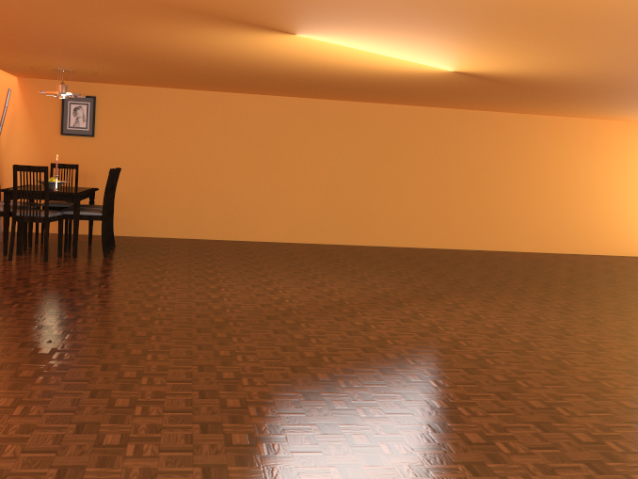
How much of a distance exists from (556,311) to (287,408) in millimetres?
3200

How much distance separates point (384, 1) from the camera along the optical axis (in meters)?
3.81

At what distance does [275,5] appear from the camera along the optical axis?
4069 millimetres

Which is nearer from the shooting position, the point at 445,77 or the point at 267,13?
the point at 267,13

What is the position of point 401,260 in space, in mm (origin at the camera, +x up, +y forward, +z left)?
(-214, 8682, -859)

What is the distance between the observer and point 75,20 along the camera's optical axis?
494 centimetres

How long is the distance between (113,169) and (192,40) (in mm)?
2381

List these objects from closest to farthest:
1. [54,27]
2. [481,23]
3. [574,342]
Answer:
1. [481,23]
2. [574,342]
3. [54,27]

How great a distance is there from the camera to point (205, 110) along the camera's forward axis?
9.61 m

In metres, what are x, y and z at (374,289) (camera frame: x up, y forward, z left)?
(-0.39, 6.51, -0.44)

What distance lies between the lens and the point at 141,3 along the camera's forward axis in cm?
425

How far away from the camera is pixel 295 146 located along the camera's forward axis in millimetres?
9810

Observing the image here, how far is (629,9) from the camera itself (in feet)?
12.0

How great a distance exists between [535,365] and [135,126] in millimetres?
6485

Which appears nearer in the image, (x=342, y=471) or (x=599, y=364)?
(x=342, y=471)

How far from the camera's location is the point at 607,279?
8.01 m

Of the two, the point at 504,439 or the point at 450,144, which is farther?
the point at 450,144

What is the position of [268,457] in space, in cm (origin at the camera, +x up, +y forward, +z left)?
(-70, 271, 16)

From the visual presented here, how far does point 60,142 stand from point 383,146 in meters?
3.71

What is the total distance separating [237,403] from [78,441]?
70cm

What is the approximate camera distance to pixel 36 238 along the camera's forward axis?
836cm

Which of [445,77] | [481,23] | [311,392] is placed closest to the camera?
[311,392]

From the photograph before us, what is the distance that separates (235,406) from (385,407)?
589mm
